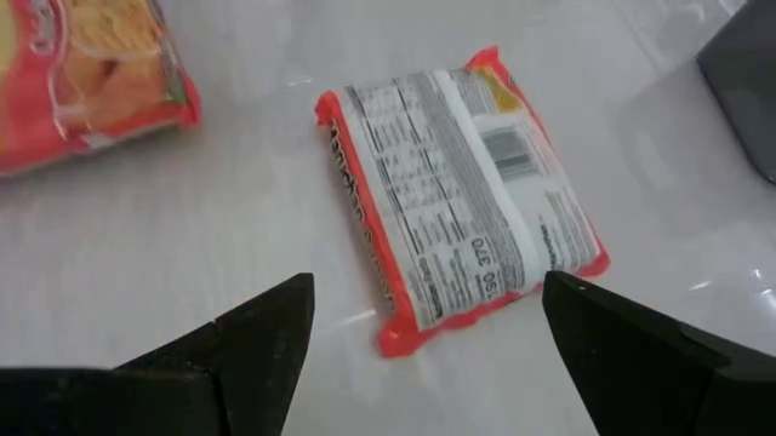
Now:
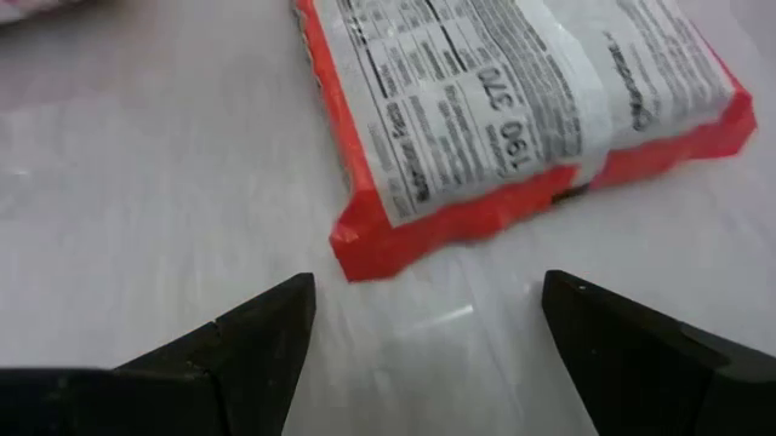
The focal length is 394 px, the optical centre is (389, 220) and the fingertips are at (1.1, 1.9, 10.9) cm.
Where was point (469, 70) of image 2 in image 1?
[466, 239]
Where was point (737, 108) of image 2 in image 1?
[601, 259]
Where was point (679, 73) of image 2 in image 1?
[574, 241]
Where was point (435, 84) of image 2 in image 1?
[447, 247]
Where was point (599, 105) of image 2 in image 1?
[534, 262]
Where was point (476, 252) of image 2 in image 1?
[456, 333]
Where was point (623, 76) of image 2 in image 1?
[547, 244]
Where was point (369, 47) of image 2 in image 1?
[404, 215]
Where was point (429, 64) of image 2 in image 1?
[442, 232]
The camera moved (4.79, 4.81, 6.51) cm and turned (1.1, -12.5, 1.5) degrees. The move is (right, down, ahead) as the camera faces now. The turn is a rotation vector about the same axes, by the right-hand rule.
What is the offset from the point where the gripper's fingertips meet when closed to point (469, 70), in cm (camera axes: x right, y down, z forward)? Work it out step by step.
In image 1: (466, 239)
Lens distortion: small
With the camera's turn undone = (466, 239) rotated by (-1.1, 12.5, -1.5) degrees = (562, 245)
Disparity in y = 245 − 70 = 175 px
Pixels from centre = 245 − 220 = 25 px
Depth = (focal length × move down − pixels from centre × move ahead) / disparity = (394 × 4.81 − 25 × 6.51) / 175 = (1895.14 − 162.75) / 175 = 1732.39 / 175 = 9.9 cm
Right of the camera = (x − centre x) × depth / focal length = (469 − 389) × 9.9 / 394 = 2.0 cm
Down from the camera = (y − centre y) × depth / focal length = (70 − 220) × 9.9 / 394 = -3.8 cm
Offset = (right, down, depth) − fingertips = (2.0, -3.8, 9.9) − (1.1, 1.9, 10.9) = (0.9, -5.7, -1.0) cm
Is that point where the fingertips would close? no
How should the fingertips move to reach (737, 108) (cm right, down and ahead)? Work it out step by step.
In image 1: (601, 259)
Lens distortion: small
With the camera's turn undone = (601, 259) rotated by (-1.1, 12.5, -1.5) degrees = (731, 266)
Disparity in y = 266 − 108 = 158 px
Pixels from centre = 266 − 220 = 46 px
Depth = (focal length × move down − pixels from centre × move ahead) / disparity = (394 × 4.81 − 46 × 6.51) / 158 = (1895.14 − 299.46) / 158 = 1595.68 / 158 = 10.1 cm
Right of the camera = (x − centre x) × depth / focal length = (737 − 389) × 10.1 / 394 = 8.9 cm
Down from the camera = (y − centre y) × depth / focal length = (108 − 220) × 10.1 / 394 = -2.9 cm
Offset = (right, down, depth) − fingertips = (8.9, -2.9, 10.1) − (1.1, 1.9, 10.9) = (7.8, -4.8, -0.8) cm
Is that point where the fingertips would close? no
